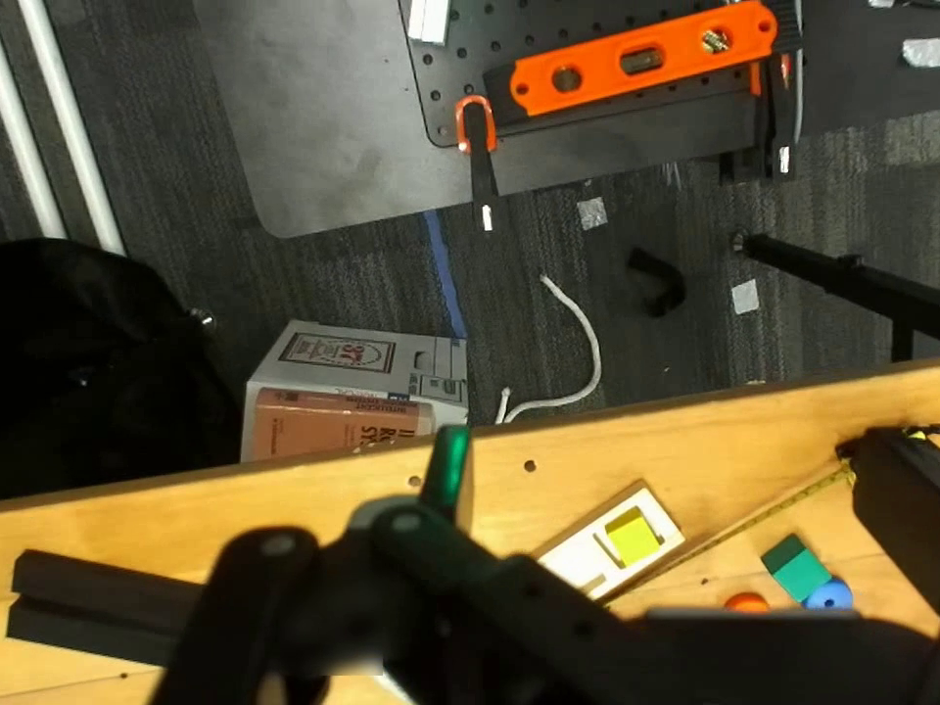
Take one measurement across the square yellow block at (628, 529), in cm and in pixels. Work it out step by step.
Actual size ≈ 3.6 cm
Edge pixels: (620, 515), (643, 557)
Size in the image = sqrt((643 - 620)^2 + (557 - 515)^2) = 48 px
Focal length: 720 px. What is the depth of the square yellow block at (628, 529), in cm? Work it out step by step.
Distance = focal length * actual size / size in the image = 720 * 3.6 / 48 = 54.0 cm
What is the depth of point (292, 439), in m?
1.121
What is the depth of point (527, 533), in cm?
51.1
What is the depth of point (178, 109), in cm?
123.1
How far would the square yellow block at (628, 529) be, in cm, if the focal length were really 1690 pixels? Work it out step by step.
Distance = focal length * actual size / size in the image = 1690 * 3.6 / 48 = 126.8 cm
